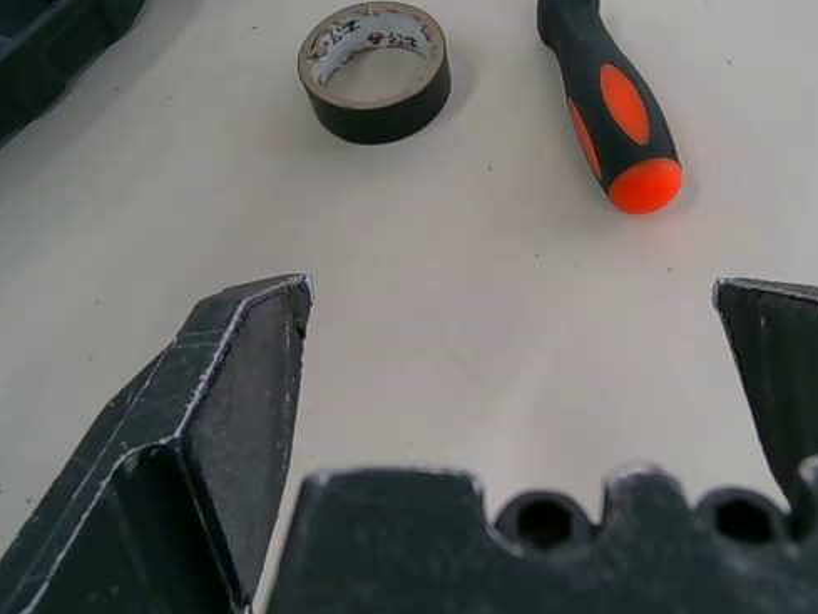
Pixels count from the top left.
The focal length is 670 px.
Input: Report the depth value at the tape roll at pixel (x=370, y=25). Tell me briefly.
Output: In this image, the depth of the tape roll at pixel (x=370, y=25) is roughly 9.5 in.
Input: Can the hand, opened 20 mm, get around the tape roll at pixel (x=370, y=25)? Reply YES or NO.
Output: NO
